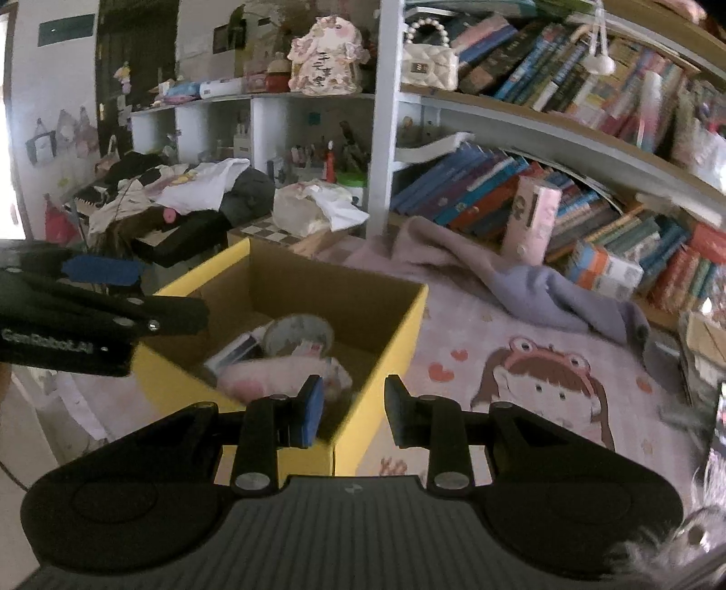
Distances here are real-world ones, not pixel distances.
(1) How far does the point at <414, 254> sit from the point at <610, 503>?
Solution: Approximately 22.0 in.
(2) Where in the image do you see any plush, and how far from the camera (in inches)?
Solution: <277, 375>, 11.0 in
(3) What is the direct line distance between the point at <211, 55> and the point at <391, 293>?
Solution: 52.0 in or so.
